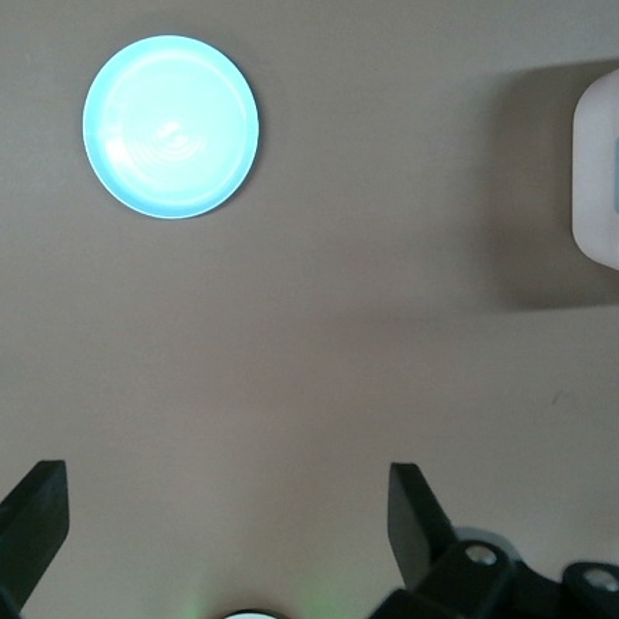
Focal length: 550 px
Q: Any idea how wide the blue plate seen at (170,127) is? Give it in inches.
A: 7in
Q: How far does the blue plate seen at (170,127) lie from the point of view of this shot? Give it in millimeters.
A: 581mm
